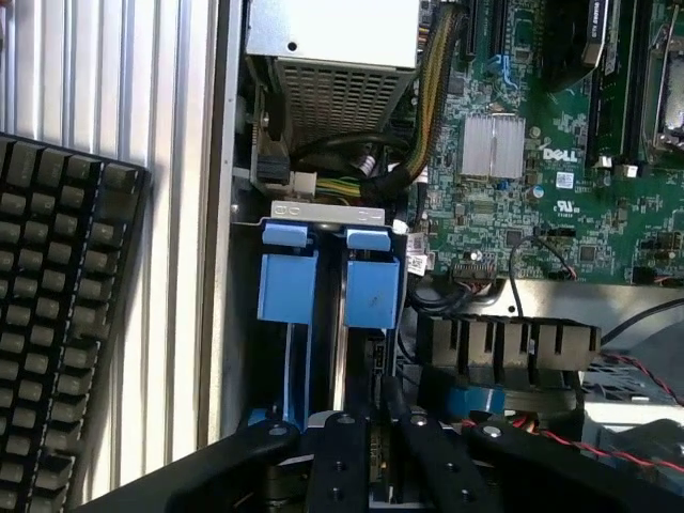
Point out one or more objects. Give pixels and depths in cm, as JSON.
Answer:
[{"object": "disk", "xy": [372, 295], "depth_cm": 16.6}, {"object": "black keyboard", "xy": [64, 321], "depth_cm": 28.9}]

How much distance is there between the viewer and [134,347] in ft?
1.061

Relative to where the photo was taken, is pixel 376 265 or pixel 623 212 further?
pixel 623 212

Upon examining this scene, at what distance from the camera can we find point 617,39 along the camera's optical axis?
0.943 ft

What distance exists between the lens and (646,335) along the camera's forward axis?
322 millimetres

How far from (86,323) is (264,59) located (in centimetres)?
23.0

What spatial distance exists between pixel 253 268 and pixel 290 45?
0.295 ft

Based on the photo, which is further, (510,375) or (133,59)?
(133,59)

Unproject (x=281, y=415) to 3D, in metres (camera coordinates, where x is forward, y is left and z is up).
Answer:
(0.201, 0.029, -0.074)

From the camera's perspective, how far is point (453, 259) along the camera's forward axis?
310 mm

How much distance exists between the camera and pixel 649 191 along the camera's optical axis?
12.41 inches

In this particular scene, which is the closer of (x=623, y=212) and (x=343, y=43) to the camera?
(x=343, y=43)

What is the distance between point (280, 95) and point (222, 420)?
0.455 ft

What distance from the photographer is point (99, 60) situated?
311 mm

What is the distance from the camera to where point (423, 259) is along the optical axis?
0.250 m

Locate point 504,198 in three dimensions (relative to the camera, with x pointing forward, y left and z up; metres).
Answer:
(0.309, -0.120, 0.047)

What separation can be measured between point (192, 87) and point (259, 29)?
19.1 cm

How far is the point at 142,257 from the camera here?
1.043 ft
